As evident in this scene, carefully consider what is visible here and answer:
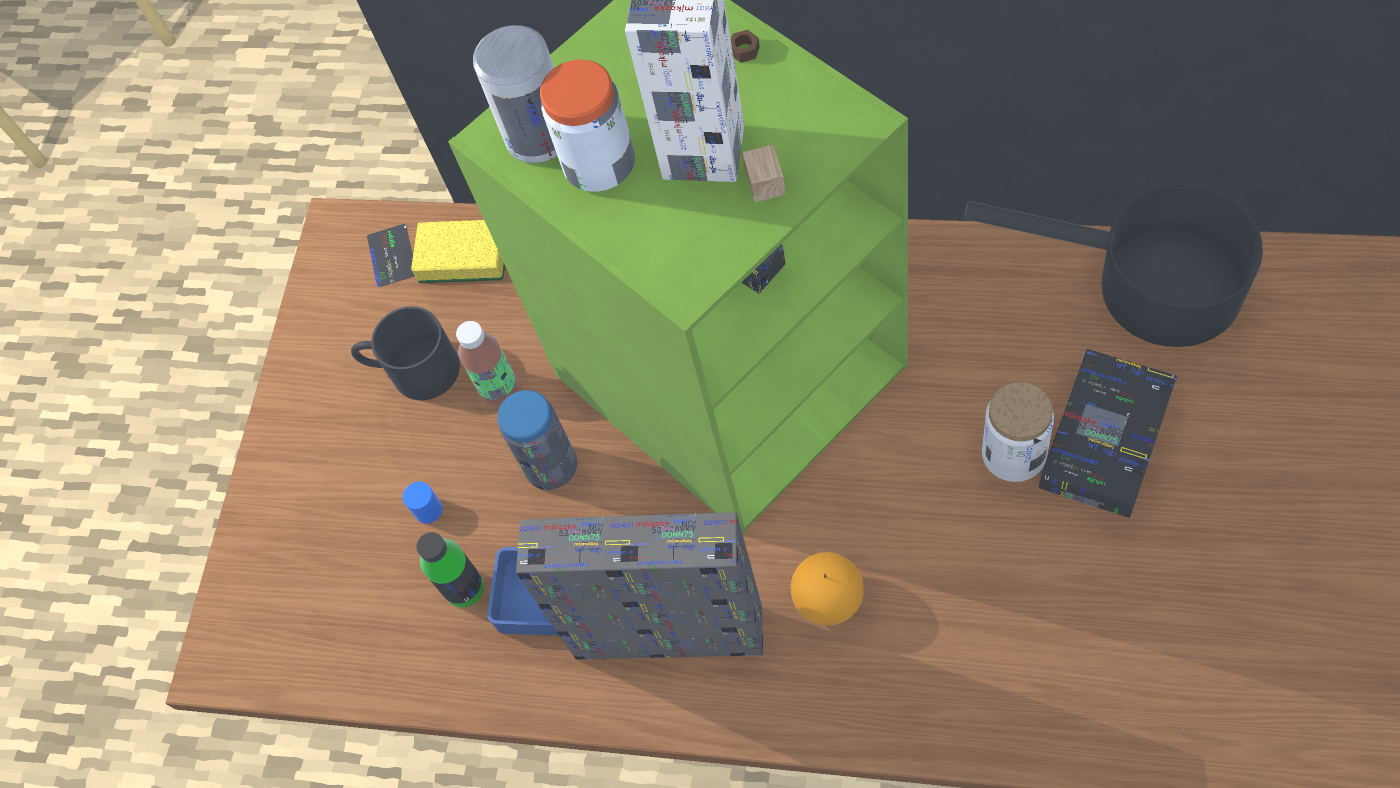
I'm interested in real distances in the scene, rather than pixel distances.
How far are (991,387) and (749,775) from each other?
89.0cm

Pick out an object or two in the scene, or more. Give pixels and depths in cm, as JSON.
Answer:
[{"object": "nut", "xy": [742, 40], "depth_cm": 139.7}, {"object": "mug", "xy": [409, 347], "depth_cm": 185.8}]

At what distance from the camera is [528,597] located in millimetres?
1686

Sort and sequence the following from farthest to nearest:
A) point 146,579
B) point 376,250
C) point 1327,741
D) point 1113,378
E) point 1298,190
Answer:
point 146,579 > point 1298,190 > point 376,250 > point 1113,378 > point 1327,741

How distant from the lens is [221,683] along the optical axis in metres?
1.689

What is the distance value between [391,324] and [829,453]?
559mm

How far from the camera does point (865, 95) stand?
4.448ft

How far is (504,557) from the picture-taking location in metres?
1.693

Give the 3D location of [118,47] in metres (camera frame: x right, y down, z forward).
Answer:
(-1.273, -0.758, 3.212)

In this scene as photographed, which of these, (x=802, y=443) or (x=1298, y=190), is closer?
(x=802, y=443)

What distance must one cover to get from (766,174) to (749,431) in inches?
14.15

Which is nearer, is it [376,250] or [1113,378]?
[1113,378]

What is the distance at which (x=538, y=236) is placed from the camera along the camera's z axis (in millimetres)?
1399

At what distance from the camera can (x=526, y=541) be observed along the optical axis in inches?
55.50

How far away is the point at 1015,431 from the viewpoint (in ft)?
5.165

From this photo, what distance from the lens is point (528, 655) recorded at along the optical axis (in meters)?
1.657

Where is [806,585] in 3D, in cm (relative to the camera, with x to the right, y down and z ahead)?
(11.5, 20.6, 158.1)

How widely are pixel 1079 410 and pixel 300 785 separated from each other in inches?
57.35
